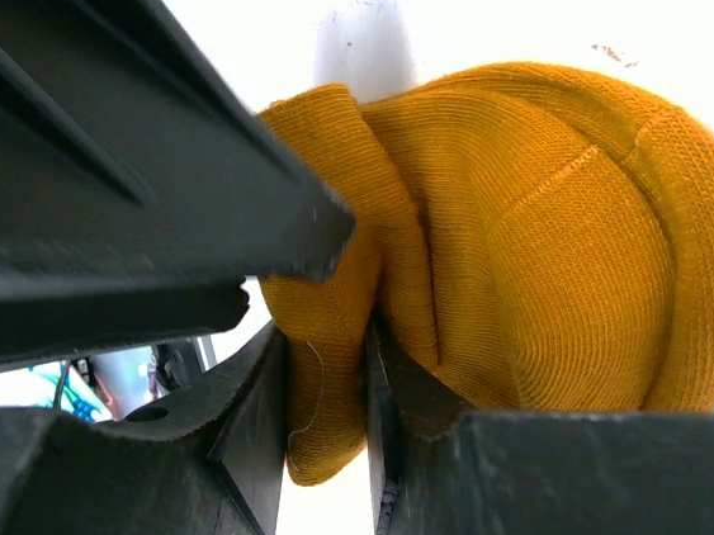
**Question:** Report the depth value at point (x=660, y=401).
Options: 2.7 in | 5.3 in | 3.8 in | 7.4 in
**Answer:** 3.8 in

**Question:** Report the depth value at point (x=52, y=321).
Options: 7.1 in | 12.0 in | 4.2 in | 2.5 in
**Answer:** 4.2 in

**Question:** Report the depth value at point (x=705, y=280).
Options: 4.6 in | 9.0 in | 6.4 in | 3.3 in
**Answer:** 3.3 in

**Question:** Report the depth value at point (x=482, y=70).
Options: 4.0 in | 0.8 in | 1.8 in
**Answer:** 4.0 in

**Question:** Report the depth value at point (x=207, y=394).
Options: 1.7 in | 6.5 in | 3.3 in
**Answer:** 3.3 in

